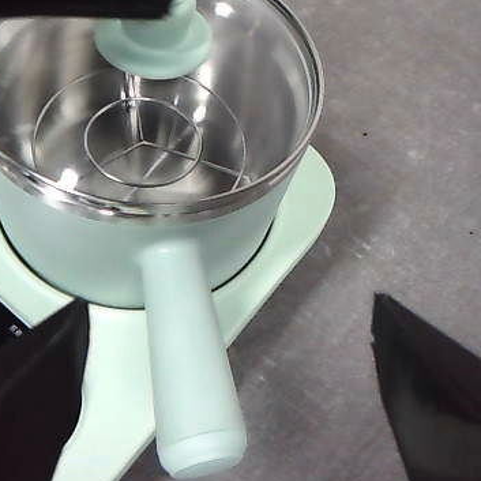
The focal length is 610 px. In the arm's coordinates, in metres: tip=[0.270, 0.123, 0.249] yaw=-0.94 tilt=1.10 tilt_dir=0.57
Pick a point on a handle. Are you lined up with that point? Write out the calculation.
Handle: at (199, 420)
Spot straight below the gripper: (190, 476)
Error right in the image ≈ 0.003 m
Error up in the image ≈ 0.015 m
Image right, in the arm's axes = (cos(yaw), sin(yaw)) = (cos(-0.94), sin(-0.94)) = (0.590, -0.808)
Image up, in the arm's axes = (-sin(yaw), cos(yaw)) = (0.808, 0.590)
Move = error right × image right + error up × image up = 0.003 × (0.590, -0.808) + 0.015 × (0.808, 0.590) = (0.014, 0.006) m
New position = tip + move = (0.270, 0.123) + (0.014, 0.006) = (0.284, 0.129) m
Distance to move = √(0.014² + 0.006²) = 0.015 m
Lined up (within 0.02 m)? 0.015 < 0.02, so yes
